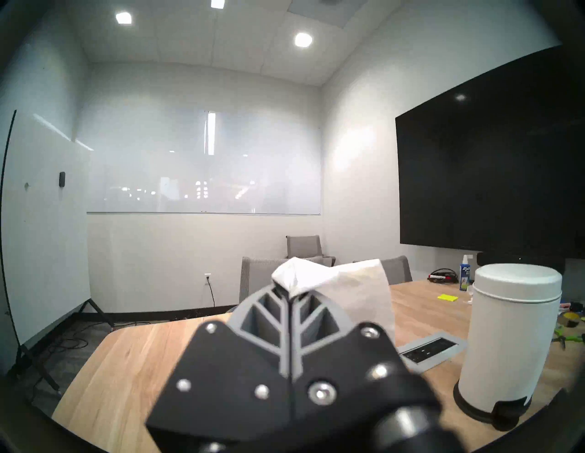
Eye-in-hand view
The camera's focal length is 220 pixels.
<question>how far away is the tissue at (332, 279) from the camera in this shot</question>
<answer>11.8 cm</answer>
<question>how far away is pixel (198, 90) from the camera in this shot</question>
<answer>249.2 cm</answer>
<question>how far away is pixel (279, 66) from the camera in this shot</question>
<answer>258.1 cm</answer>
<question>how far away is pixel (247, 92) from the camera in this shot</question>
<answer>269.9 cm</answer>
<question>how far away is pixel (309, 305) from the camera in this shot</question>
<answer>10.2 cm</answer>
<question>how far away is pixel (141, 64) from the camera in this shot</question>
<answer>225.0 cm</answer>
